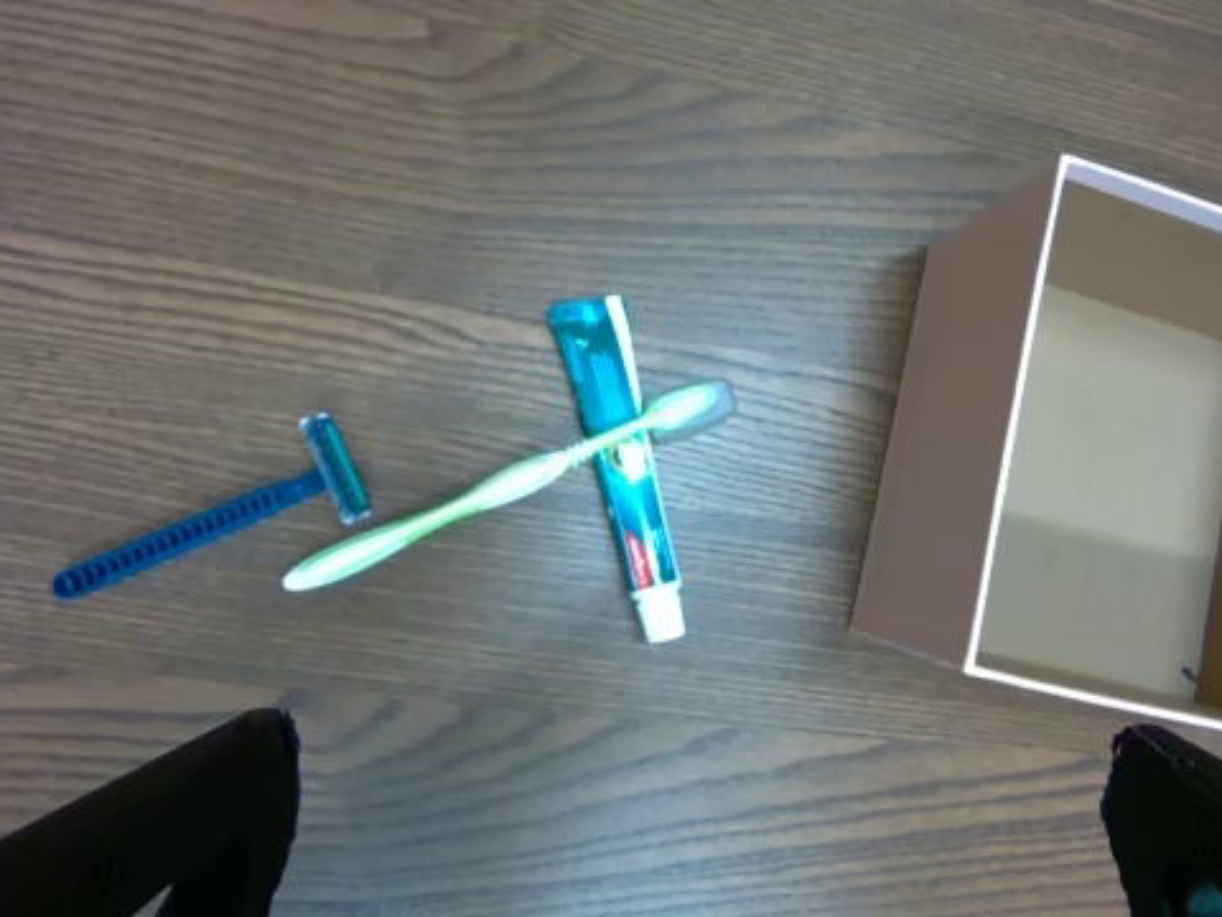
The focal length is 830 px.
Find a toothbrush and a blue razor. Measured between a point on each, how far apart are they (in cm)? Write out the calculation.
Toothbrush: pixel (691, 406), depth ≈ 34.2 cm
Blue razor: pixel (154, 548), depth ≈ 30.7 cm
Gap in the image plane ≈ 20.8 cm
Depth gap = 34.2 - 30.7 = 3.5 cm
Total distance = √(gap in the image plane² + depth gap²) = √(20.8² + 3.5²) = 21.1 cm
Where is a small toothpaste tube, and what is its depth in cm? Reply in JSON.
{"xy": [589, 319], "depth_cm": 35.0}
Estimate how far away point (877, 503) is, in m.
0.37
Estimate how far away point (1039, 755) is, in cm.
38.4
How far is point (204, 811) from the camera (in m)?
0.08
